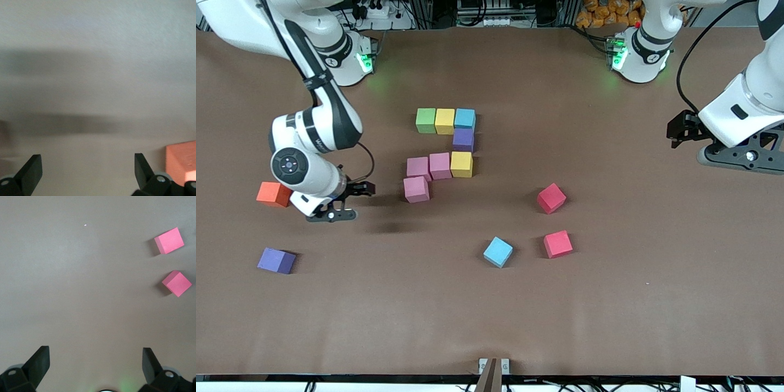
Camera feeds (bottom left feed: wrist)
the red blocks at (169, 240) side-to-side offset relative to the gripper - right by 8.0 inches
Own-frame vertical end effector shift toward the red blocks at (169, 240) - up
